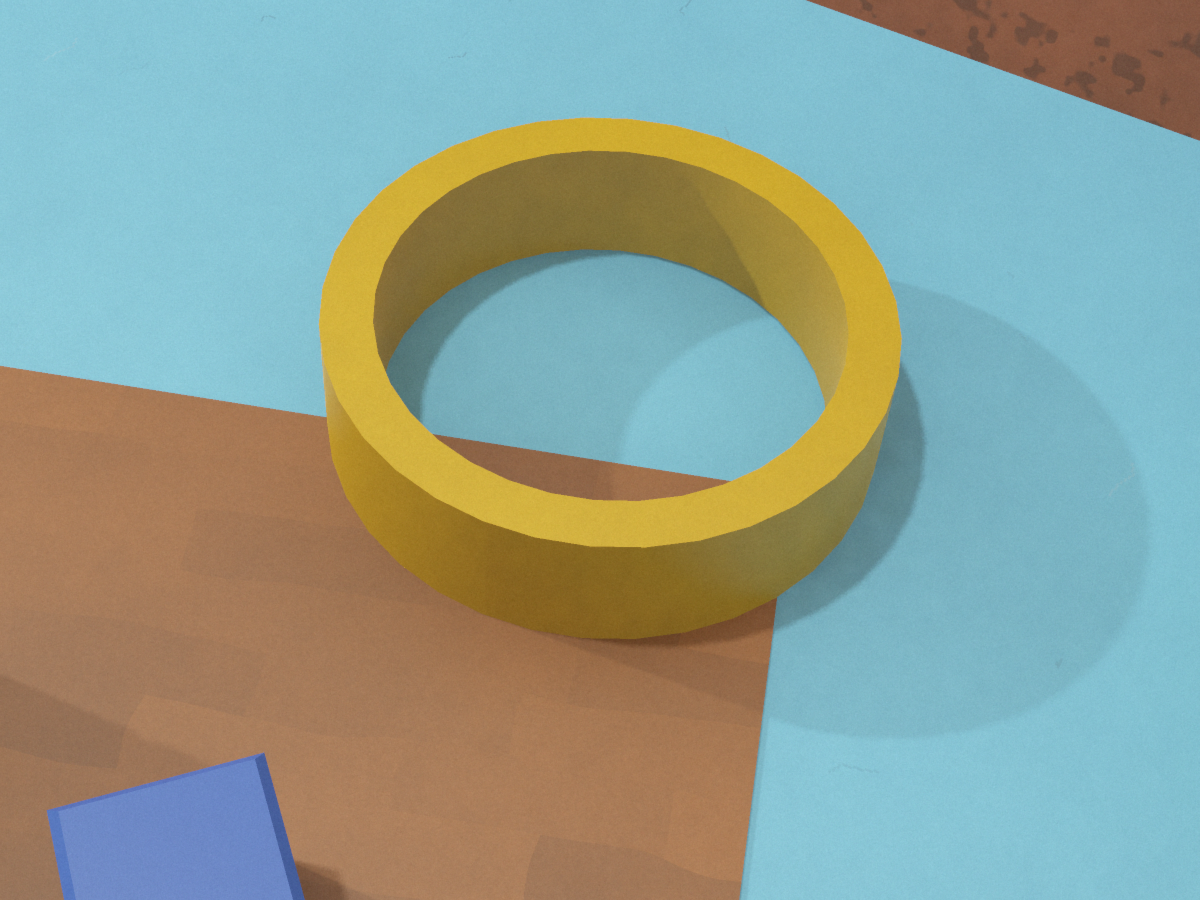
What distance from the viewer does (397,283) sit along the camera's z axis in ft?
1.085

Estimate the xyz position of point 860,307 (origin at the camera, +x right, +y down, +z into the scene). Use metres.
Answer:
(0.042, -0.023, 0.320)

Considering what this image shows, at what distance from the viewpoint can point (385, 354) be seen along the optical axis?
0.335m

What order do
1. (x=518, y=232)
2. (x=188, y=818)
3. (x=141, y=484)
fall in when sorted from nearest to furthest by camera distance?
(x=188, y=818), (x=141, y=484), (x=518, y=232)

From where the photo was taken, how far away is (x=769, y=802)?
0.290m

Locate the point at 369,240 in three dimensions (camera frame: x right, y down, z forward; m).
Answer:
(-0.038, -0.034, 0.323)

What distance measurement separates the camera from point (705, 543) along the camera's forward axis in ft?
0.950

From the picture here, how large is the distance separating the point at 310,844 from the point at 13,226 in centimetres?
13.8

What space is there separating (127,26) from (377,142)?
6.0cm

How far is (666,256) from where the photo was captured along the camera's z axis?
0.357 meters

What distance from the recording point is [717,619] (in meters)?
0.308

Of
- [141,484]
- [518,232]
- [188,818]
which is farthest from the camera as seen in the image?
[518,232]

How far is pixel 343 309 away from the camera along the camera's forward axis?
31.4 cm

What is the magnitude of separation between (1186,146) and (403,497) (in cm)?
18.1

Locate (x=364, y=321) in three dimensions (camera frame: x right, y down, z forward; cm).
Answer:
(-3.7, -2.0, 31.2)

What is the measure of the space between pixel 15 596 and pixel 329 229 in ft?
0.304

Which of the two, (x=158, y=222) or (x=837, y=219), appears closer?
(x=837, y=219)

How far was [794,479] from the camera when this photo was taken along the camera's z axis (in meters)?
0.297

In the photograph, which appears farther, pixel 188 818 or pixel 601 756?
pixel 601 756

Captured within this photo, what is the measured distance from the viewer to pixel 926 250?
14.33 inches

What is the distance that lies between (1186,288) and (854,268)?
0.245 ft

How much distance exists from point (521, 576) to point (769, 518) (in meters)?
0.038

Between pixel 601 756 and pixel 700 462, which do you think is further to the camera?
pixel 700 462
